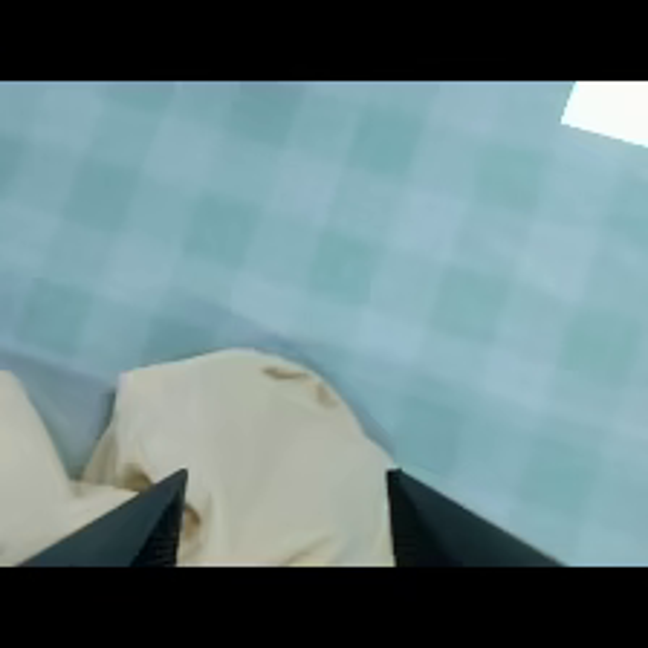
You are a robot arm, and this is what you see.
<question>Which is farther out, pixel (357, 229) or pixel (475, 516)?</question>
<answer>pixel (357, 229)</answer>
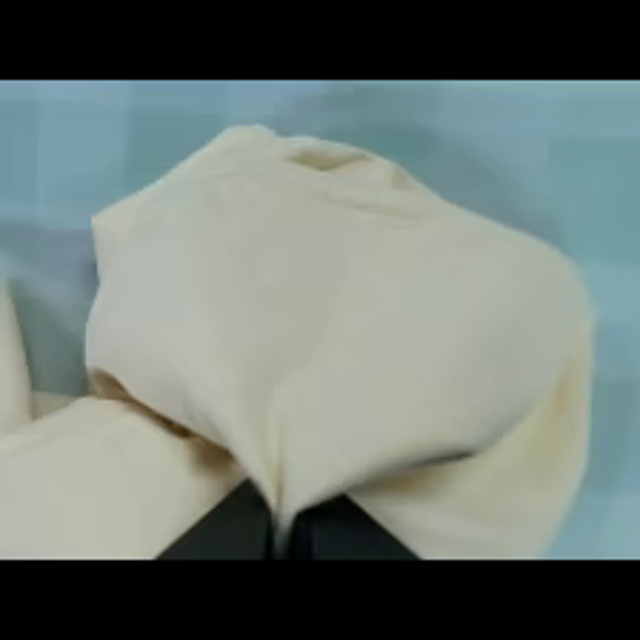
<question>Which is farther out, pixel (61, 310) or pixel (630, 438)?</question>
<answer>pixel (61, 310)</answer>
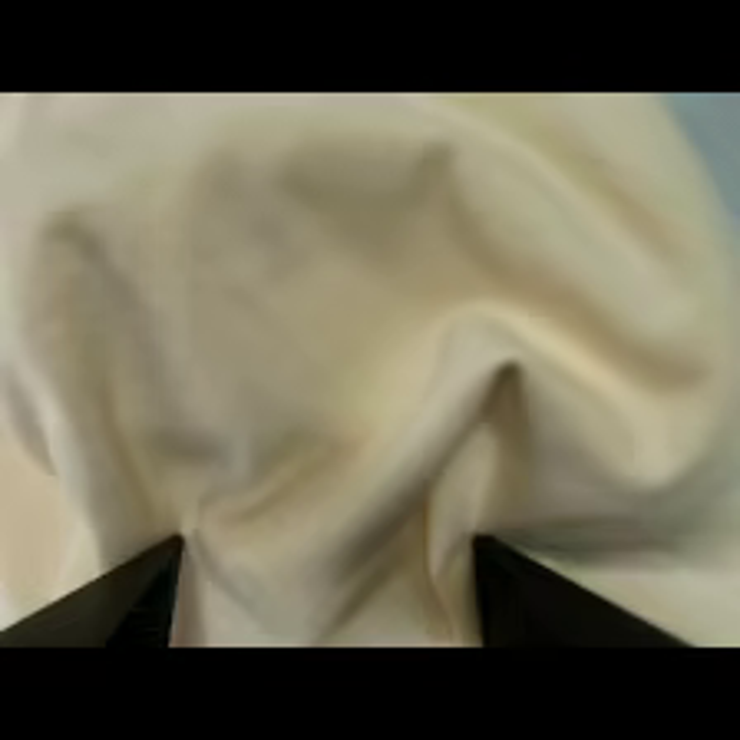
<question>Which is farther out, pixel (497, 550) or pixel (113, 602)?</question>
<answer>pixel (497, 550)</answer>
